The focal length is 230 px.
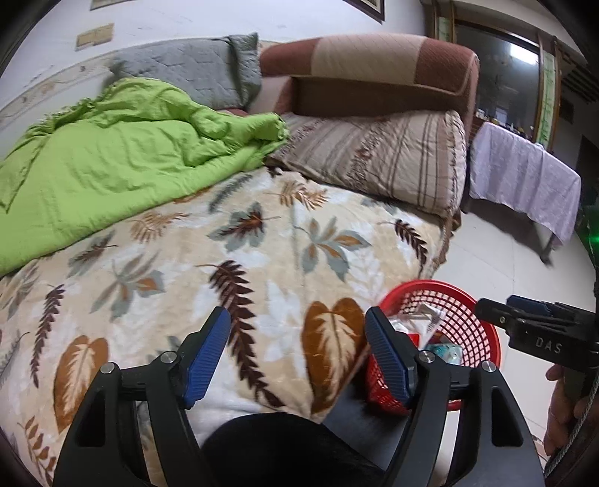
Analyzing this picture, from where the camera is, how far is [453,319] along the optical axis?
31.9 centimetres

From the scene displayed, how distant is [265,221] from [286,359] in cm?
29.9

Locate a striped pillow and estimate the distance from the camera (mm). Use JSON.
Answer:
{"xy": [374, 157], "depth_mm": 560}

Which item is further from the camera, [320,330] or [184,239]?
[184,239]

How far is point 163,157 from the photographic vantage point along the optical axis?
23.03 inches

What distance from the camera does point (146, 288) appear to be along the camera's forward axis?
301 millimetres

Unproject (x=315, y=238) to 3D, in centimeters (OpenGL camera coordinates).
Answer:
(3.0, 1.9, -41.8)

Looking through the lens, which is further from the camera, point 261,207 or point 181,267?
point 261,207

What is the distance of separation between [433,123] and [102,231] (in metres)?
0.921

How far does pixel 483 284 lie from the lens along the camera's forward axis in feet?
2.940

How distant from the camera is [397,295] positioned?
0.997ft

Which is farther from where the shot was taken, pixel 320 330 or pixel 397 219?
pixel 397 219

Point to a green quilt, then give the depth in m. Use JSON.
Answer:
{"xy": [112, 168], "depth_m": 0.470}

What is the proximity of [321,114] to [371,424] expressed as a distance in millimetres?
1019

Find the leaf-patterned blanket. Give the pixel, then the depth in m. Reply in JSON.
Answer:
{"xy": [240, 254], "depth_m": 0.375}

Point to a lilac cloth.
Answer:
[524, 179]

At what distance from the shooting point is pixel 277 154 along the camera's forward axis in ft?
2.294

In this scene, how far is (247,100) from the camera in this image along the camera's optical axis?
870mm

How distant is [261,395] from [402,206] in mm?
511

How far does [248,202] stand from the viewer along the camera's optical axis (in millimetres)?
531

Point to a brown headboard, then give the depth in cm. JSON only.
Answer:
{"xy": [374, 78], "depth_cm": 57.1}

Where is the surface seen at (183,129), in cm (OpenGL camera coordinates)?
(-38.2, 39.6, -62.0)

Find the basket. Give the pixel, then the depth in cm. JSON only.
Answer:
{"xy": [483, 337], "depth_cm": 25.5}
